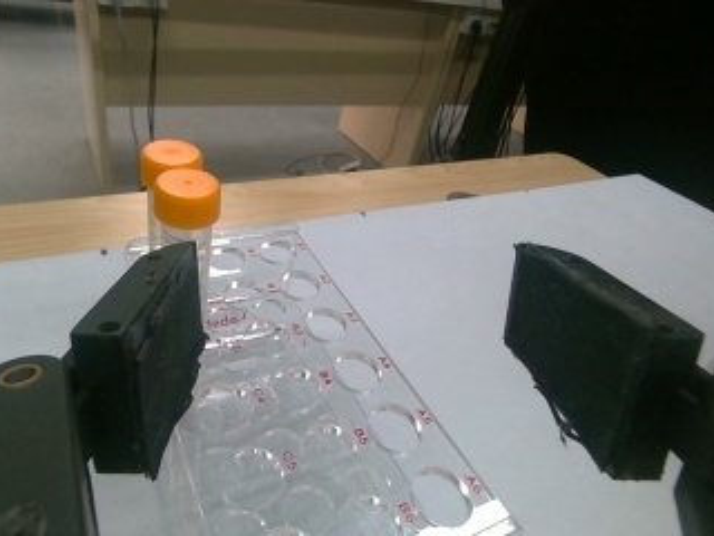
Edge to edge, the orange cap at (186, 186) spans 2cm.
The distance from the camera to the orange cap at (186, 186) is 15cm.
